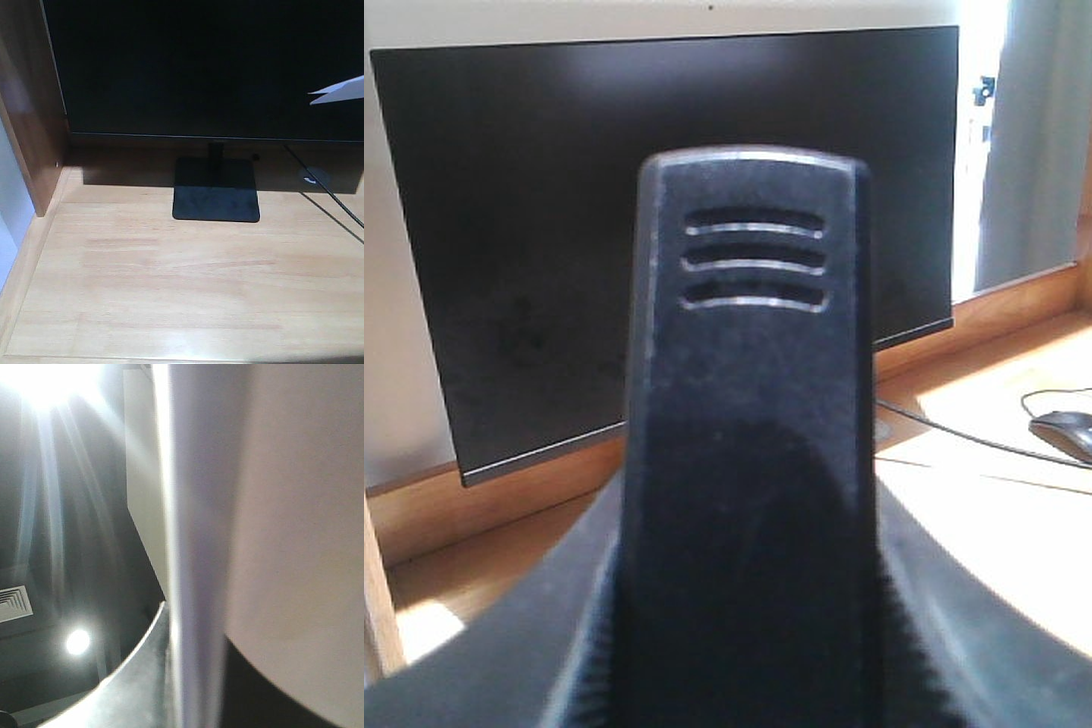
Q1. Could you estimate how far the surface at <597, 599> is from the camera in millimetres?
A1. approximately 79 mm

Q2. How much more distant than the black stapler at <748, 379> is the mouse at <1071, 431> in millimetres?
A2. approximately 762 mm

Q3. What's the camera depth reading for the surface at <856, 565> in millimetres?
A3. approximately 87 mm

Q4. Figure out whether the surface at <692, 341> or the surface at <1015, 494> is nearer the camera.
A4. the surface at <692, 341>

Q5. The surface at <379, 364> is how far from the camera in millimetres?
A5. approximately 702 mm

Q6. How far does the camera sit from the surface at <781, 143> in millimetres?
A6. approximately 663 mm

Q7. What is the depth value of the surface at <907, 161> in millimetres?
A7. approximately 751 mm

